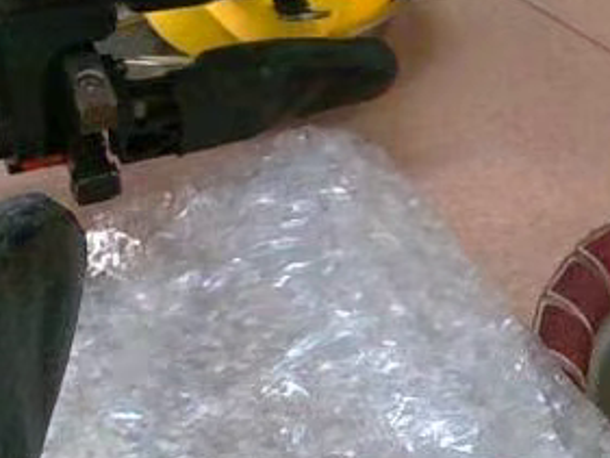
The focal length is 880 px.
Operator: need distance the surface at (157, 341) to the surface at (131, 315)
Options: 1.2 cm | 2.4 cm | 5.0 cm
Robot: 1.2 cm
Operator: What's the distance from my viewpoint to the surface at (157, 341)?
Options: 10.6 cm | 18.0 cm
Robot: 18.0 cm
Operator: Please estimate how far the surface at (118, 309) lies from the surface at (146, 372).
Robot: 2.3 cm.
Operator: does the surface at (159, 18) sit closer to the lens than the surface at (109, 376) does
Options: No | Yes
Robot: No
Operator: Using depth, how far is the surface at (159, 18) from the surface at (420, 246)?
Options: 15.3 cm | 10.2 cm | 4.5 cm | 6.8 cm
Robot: 15.3 cm
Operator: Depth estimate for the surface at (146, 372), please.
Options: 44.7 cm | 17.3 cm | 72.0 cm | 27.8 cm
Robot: 17.3 cm
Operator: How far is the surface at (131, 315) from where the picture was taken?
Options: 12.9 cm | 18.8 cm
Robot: 18.8 cm
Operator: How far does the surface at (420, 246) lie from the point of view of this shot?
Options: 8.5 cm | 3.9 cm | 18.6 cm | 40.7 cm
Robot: 18.6 cm
